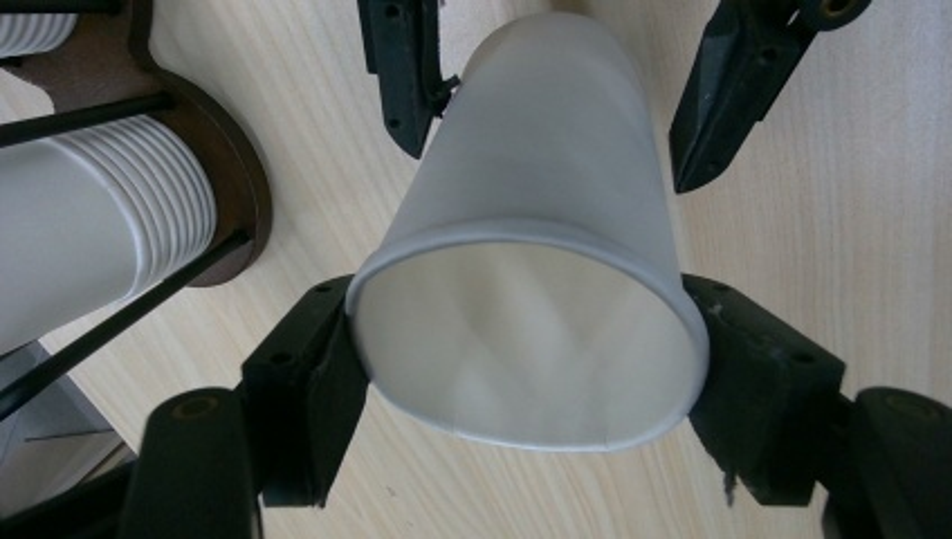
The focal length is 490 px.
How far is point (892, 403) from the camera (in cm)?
6.1
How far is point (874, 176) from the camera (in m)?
0.167
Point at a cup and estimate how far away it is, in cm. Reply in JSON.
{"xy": [526, 324], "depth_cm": 10.8}
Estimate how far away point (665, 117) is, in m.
0.173
